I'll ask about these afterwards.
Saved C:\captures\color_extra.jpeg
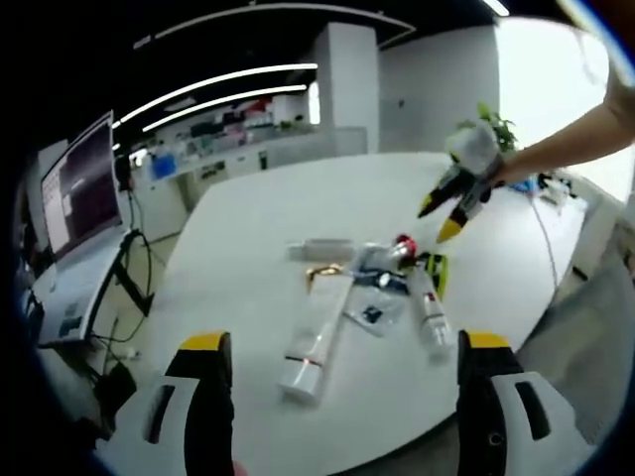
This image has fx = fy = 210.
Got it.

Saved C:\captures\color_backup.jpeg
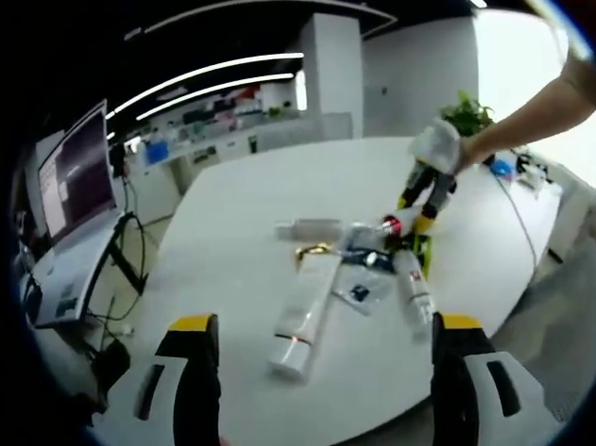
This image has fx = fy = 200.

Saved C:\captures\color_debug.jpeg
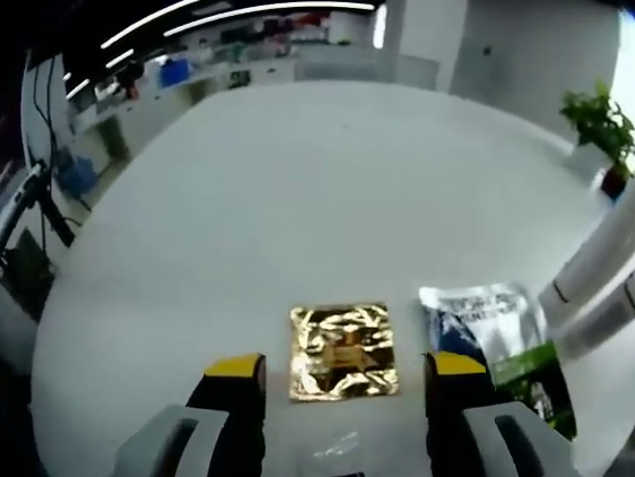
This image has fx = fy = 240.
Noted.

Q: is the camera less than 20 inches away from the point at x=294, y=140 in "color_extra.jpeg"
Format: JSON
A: {"estimate": false}
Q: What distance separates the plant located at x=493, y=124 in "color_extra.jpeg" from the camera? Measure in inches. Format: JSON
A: {"estimate_in": 27.9}
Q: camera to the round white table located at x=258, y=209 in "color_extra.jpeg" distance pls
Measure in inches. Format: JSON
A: {"estimate_in": 23.3}
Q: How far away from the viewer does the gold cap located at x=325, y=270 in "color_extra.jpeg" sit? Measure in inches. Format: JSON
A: {"estimate_in": 13.6}
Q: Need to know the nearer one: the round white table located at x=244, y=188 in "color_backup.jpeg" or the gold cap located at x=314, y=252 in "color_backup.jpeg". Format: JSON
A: {"estimate": "gold cap"}
